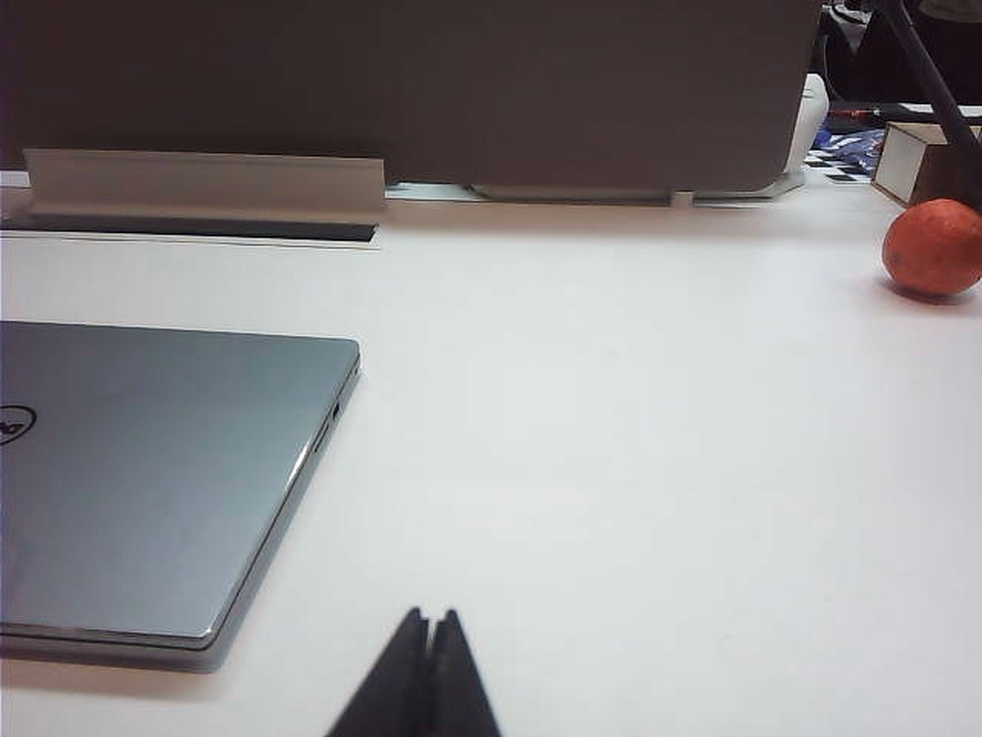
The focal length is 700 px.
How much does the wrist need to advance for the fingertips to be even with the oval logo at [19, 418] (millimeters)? 227 mm in the pointing direction.
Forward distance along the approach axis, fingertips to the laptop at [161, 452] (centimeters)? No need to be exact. About 20 cm along the axis.
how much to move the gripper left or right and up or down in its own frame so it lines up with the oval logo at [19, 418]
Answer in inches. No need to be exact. You'd move 10 in left and 5 in down.
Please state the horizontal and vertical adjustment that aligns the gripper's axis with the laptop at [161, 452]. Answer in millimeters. The gripper should go 160 mm left and 132 mm down.
